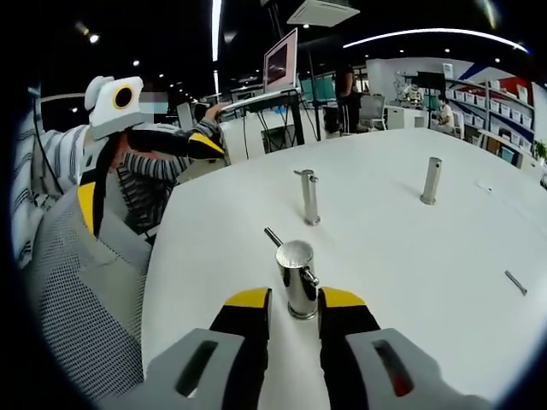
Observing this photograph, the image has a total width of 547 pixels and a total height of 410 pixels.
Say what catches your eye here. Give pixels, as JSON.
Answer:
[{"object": "thin pin", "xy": [272, 237]}]

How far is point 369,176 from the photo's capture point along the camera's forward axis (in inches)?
11.46

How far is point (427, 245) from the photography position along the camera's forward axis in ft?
0.48

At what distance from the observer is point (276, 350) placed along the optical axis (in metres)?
0.10

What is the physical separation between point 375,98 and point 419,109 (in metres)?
1.79

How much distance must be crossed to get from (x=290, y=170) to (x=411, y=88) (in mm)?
4650

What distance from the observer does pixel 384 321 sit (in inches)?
3.92

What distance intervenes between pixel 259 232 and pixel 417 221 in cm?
19.4

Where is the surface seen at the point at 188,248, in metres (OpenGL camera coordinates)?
(-0.124, -0.051, -0.203)

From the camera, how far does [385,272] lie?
0.14m

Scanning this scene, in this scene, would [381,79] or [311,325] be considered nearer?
[311,325]

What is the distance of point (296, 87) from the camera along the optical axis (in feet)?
1.60

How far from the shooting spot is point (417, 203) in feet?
0.68

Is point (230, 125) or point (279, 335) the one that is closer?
point (279, 335)

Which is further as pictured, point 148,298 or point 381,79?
point 381,79

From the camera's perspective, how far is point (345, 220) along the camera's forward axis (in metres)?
0.20

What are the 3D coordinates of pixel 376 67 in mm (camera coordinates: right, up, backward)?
(2824, 4437, -3793)

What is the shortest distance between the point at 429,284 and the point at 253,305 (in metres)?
0.14
